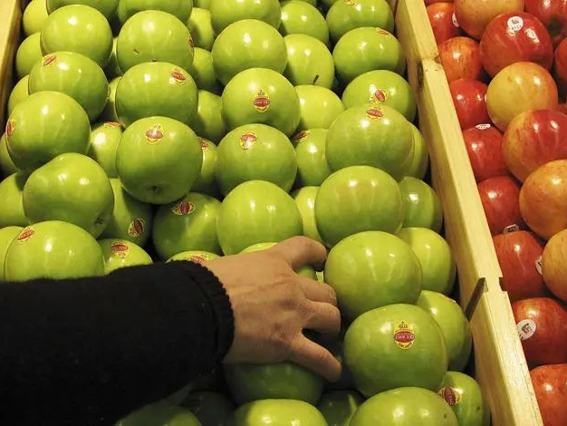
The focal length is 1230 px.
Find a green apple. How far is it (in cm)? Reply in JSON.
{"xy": [395, 350], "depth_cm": 79.1}
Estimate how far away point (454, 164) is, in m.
0.950
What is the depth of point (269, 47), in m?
1.012
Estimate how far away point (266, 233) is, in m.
0.873
